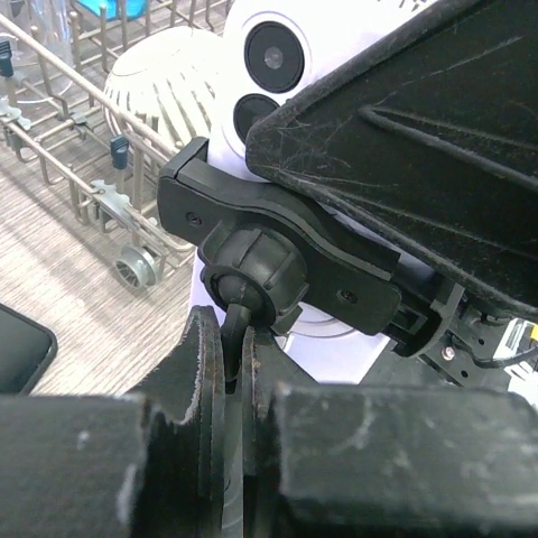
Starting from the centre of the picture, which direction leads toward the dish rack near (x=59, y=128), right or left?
left
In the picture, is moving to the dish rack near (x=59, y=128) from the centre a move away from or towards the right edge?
away from
